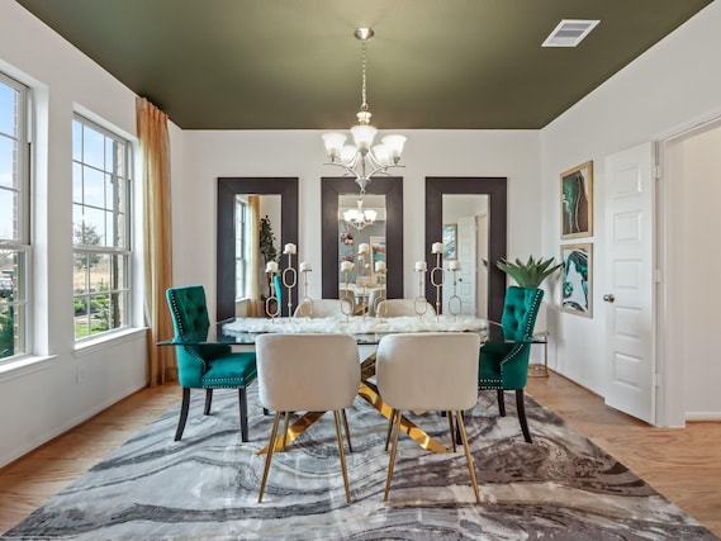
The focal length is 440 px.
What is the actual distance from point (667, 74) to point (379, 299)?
320 centimetres

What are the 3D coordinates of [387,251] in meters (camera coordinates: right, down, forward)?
(0.31, -0.22, 5.08)

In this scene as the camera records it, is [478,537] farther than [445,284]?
No

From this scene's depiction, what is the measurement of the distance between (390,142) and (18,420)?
2.90 m

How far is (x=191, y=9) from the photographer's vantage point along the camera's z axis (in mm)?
2668

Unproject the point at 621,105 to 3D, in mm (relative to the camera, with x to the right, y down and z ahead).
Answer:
(2153, -1359, 3597)

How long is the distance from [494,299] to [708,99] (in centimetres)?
286

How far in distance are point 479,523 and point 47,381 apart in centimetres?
280

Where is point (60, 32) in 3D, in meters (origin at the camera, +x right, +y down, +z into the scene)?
(-2.04, -1.62, 3.00)

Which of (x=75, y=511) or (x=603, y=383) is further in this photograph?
(x=603, y=383)

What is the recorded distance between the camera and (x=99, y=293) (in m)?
3.71

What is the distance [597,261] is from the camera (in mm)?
3990

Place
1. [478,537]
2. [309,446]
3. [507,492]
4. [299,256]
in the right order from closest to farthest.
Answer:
1. [478,537]
2. [507,492]
3. [309,446]
4. [299,256]

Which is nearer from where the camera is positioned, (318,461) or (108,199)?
(318,461)

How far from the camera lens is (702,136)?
3283 mm

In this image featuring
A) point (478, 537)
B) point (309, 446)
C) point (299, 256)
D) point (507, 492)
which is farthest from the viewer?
point (299, 256)

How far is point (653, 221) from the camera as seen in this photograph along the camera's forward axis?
10.5ft

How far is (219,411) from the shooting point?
350cm

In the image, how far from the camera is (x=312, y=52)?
3.21 metres

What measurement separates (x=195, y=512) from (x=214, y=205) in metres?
3.67

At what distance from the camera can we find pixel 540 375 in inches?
182

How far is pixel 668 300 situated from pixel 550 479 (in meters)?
1.69

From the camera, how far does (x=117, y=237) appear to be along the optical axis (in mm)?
3993
